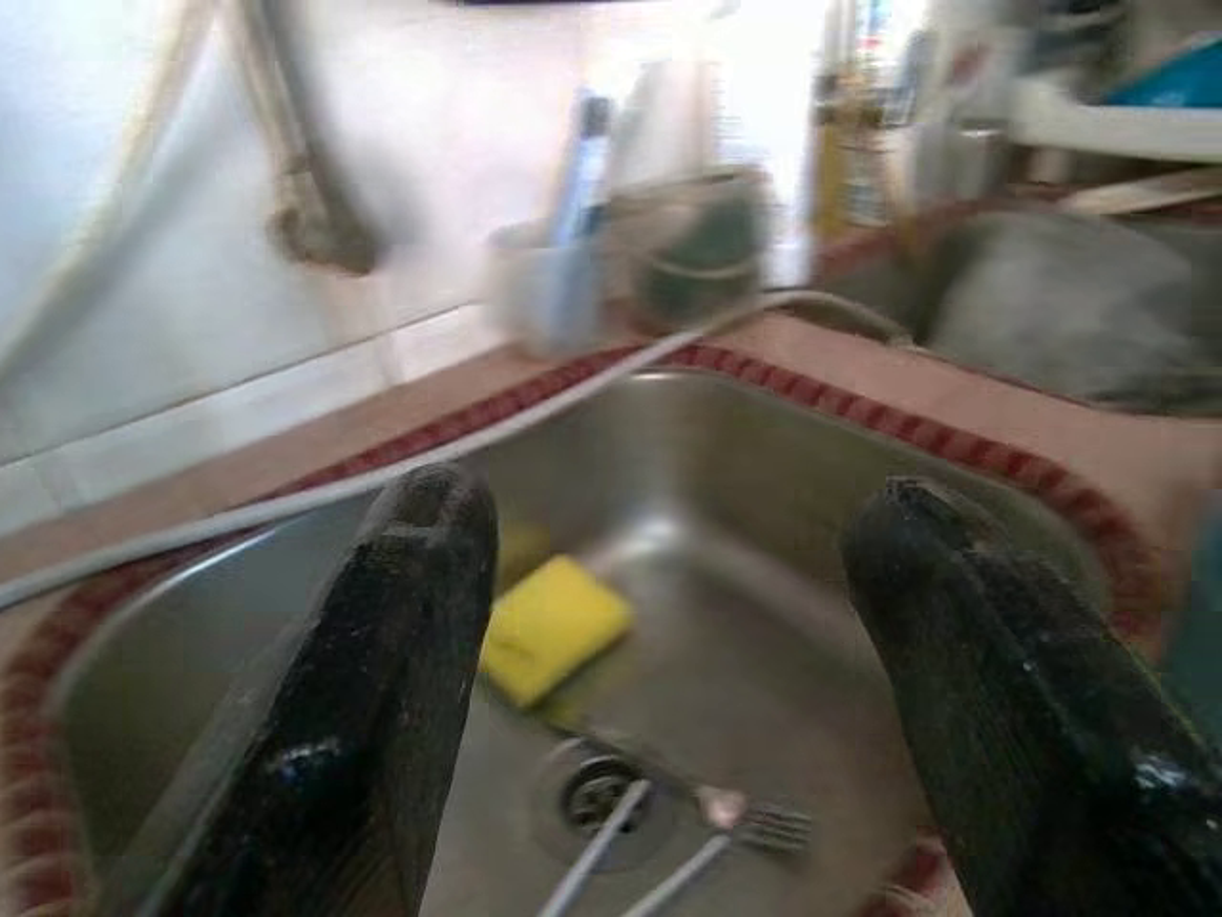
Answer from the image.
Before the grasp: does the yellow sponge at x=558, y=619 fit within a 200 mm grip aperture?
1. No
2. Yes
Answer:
2.
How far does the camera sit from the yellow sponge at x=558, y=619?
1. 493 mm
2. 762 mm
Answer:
1.
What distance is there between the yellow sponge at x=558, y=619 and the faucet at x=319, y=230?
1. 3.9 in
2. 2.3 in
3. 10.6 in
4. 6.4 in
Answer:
3.
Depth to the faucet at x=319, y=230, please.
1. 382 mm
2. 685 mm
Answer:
1.
